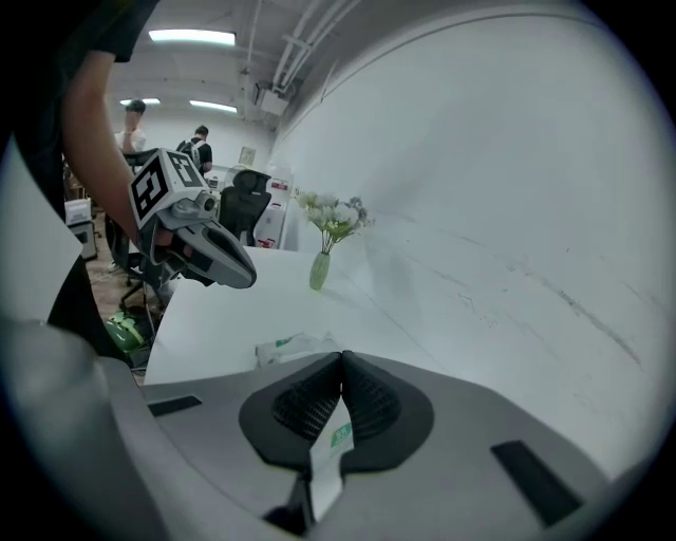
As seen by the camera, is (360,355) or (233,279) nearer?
(360,355)

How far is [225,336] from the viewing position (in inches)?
11.39

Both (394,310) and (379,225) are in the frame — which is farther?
(379,225)

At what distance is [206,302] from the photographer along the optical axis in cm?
34.7

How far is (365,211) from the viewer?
546mm

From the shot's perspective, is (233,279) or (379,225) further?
(379,225)

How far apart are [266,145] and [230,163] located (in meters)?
1.268

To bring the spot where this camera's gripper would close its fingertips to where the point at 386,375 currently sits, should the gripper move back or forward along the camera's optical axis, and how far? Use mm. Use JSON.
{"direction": "back", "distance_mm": 29}

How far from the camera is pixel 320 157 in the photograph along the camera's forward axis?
1181 mm

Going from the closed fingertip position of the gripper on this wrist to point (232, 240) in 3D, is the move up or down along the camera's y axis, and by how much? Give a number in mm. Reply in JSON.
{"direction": "up", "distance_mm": 99}

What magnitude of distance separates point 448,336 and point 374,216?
0.532 m

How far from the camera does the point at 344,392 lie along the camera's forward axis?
0.097 metres

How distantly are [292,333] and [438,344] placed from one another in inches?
16.75

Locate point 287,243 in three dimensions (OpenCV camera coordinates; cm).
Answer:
(-57.4, -32.2, 175.5)

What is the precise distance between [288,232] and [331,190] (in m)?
0.936

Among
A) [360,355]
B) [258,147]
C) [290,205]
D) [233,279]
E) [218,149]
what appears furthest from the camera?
[258,147]

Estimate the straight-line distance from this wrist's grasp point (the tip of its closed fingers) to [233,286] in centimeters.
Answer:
14.8

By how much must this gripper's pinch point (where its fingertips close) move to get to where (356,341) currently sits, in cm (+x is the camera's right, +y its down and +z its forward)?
(5.5, 13.5, 30.1)

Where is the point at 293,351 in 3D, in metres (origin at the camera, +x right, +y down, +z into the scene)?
(-0.084, 0.147, 0.274)

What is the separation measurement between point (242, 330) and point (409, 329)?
49.5cm

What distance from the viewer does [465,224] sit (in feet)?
1.235

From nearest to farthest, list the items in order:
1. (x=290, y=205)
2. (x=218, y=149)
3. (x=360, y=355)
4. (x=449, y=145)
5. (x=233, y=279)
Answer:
(x=360, y=355) < (x=233, y=279) < (x=449, y=145) < (x=290, y=205) < (x=218, y=149)

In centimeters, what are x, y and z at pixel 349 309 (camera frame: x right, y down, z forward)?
(3.7, 12.7, 53.8)

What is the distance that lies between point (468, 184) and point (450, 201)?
7.5 centimetres

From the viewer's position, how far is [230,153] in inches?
142.45

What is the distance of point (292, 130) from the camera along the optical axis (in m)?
2.255

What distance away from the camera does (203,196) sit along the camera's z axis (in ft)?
0.536
